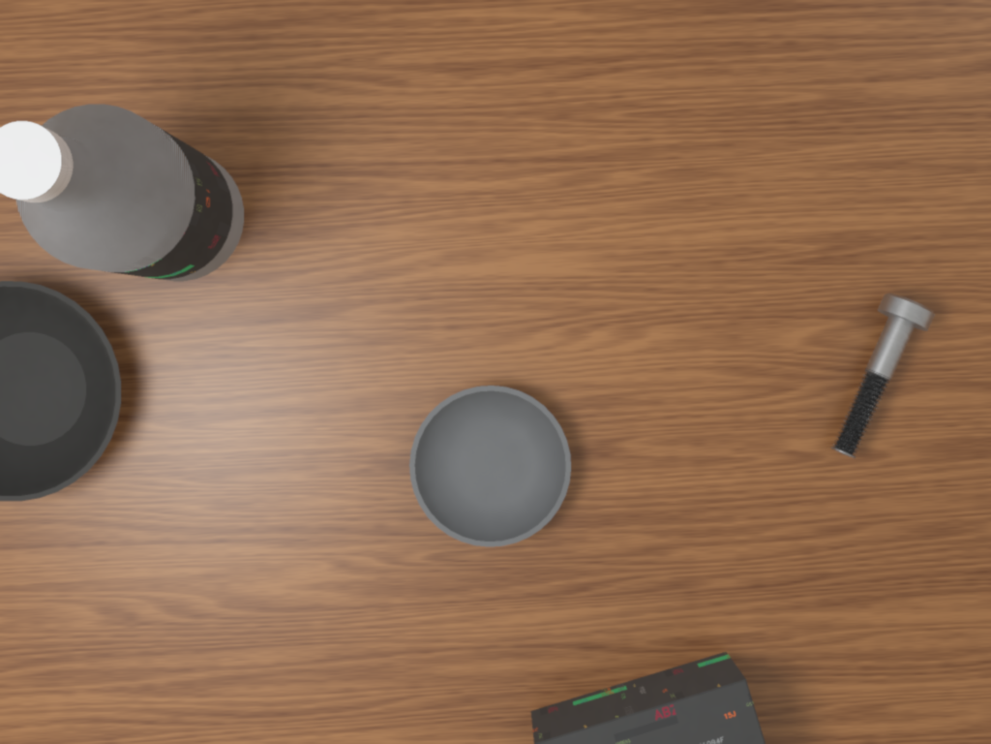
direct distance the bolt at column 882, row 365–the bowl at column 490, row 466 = 23.0 centimetres
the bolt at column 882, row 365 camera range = 88.6 centimetres
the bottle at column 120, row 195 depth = 68.1 centimetres
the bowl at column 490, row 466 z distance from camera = 90.6 centimetres
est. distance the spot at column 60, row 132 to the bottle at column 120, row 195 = 3.7 centimetres
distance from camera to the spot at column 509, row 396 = 89.1 centimetres
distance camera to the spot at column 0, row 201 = 90.5 centimetres
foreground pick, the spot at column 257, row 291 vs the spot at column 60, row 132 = the spot at column 60, row 132
